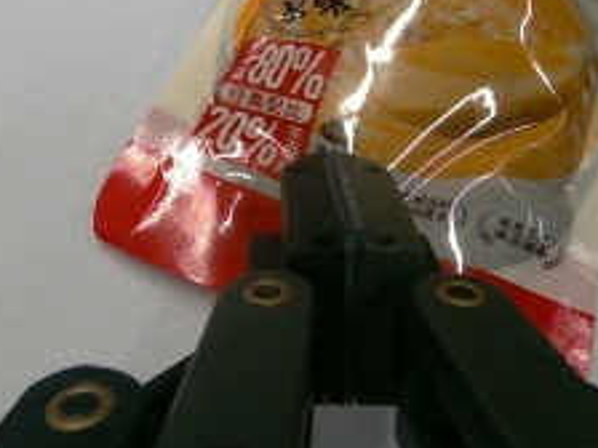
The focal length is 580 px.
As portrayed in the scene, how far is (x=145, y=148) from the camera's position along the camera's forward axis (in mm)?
119

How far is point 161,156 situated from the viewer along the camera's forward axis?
0.12 metres

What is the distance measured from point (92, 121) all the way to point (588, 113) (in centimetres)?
10.6

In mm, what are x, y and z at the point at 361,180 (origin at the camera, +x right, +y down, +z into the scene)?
(10, -7, 93)

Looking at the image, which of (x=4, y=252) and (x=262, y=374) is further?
(x=4, y=252)

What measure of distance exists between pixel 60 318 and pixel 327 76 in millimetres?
70

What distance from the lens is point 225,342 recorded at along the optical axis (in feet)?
0.22

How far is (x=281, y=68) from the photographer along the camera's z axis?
118mm

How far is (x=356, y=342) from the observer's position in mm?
81

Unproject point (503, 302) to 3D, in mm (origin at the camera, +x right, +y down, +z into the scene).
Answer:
(26, 10, 73)

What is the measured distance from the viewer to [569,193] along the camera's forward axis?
0.380 ft

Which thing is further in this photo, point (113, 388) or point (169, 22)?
point (169, 22)

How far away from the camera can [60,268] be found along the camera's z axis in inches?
4.45

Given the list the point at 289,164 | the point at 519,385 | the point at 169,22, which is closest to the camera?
the point at 519,385

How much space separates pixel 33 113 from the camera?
128 mm

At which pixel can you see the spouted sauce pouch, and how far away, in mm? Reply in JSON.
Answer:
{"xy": [417, 76], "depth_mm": 113}

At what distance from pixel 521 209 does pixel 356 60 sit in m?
0.04
